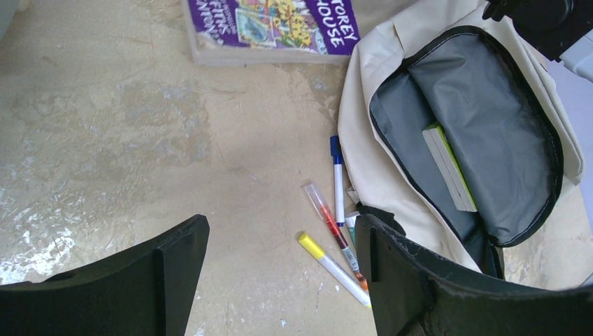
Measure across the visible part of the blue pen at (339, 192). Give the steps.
Actual span ≈ 10.3 cm
Edges: (335, 136), (342, 226)
Span in pixels = sqrt((342 - 335)^2 + (226 - 136)^2) = 90 px
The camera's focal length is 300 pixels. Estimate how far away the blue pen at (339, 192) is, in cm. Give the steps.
Depth = focal length * actual span / span in pixels = 300 * 10.3 / 90 = 34.3 cm
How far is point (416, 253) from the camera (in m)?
0.095
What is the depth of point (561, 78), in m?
0.611
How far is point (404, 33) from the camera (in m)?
0.392
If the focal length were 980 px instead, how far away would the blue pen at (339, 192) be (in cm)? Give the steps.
Depth = focal length * actual span / span in pixels = 980 * 10.3 / 90 = 112.2 cm
